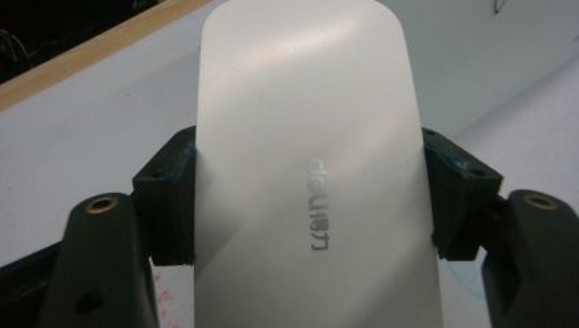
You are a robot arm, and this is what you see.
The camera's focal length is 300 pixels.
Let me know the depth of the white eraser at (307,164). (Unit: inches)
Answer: The white eraser at (307,164) sits 3.5 inches from the camera.
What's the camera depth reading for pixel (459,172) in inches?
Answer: The range from the camera to pixel (459,172) is 3.1 inches.
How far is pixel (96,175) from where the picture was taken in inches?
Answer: In camera coordinates, pixel (96,175) has a depth of 9.7 inches.
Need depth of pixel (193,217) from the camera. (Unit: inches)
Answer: Along the camera's viewing axis, pixel (193,217) is 3.5 inches out.
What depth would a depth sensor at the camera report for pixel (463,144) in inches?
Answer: The distance from the camera to pixel (463,144) is 8.4 inches.
